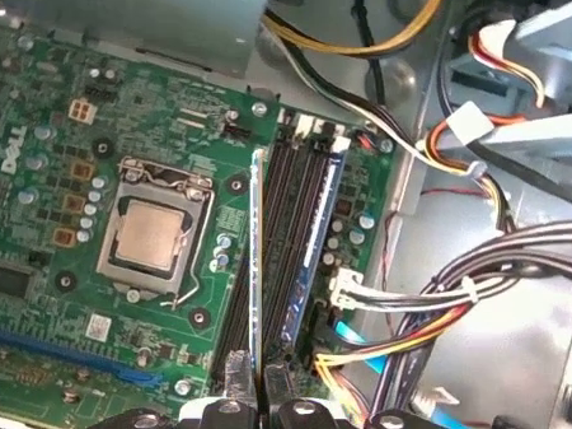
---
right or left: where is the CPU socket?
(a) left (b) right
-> (a)
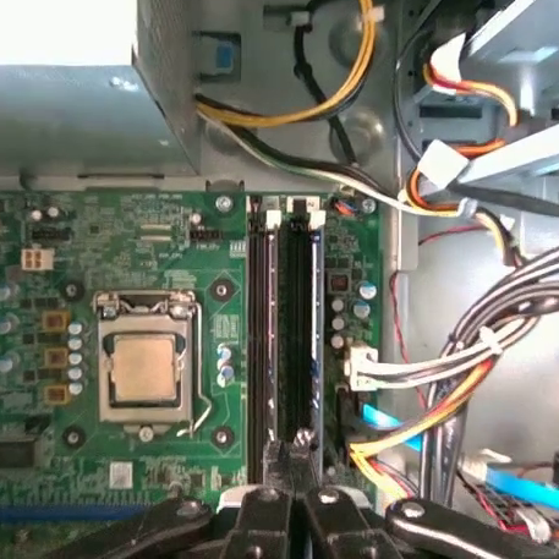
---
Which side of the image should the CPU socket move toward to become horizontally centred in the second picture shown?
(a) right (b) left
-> (a)
